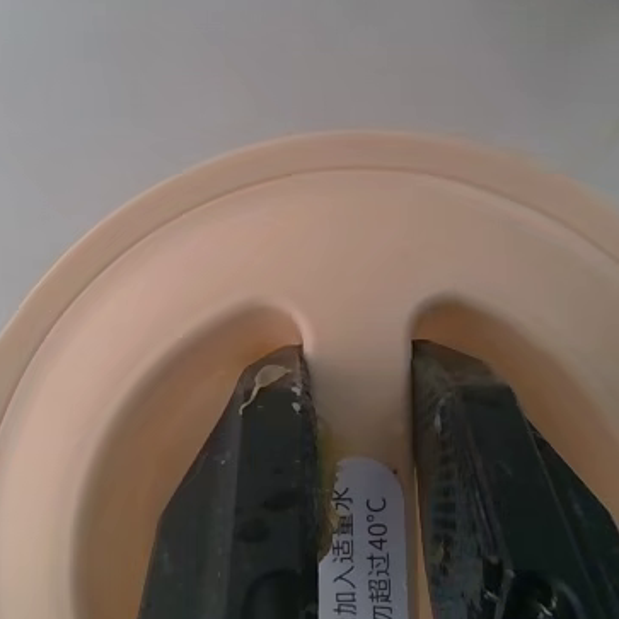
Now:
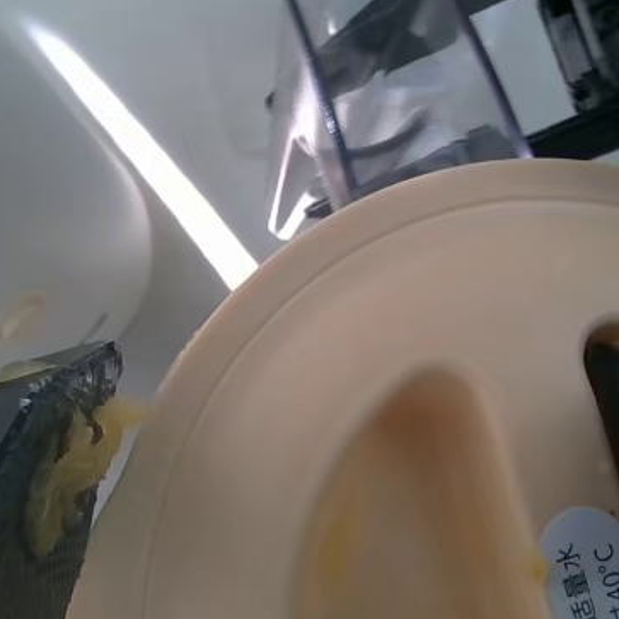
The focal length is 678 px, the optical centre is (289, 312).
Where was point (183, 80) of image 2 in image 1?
out of view
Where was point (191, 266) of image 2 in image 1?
out of view
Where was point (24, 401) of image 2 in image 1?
on the gripper
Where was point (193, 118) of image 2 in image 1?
out of view
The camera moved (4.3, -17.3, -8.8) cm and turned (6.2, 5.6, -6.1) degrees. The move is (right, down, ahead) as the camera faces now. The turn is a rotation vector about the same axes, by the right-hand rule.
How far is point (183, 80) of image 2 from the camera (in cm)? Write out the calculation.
Same point in image 1: out of view, so can't triangulate
Estimated depth ≈ 32.6 cm
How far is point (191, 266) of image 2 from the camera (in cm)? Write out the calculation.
Same point in image 1: out of view, so can't triangulate
Estimated depth ≈ 30.6 cm
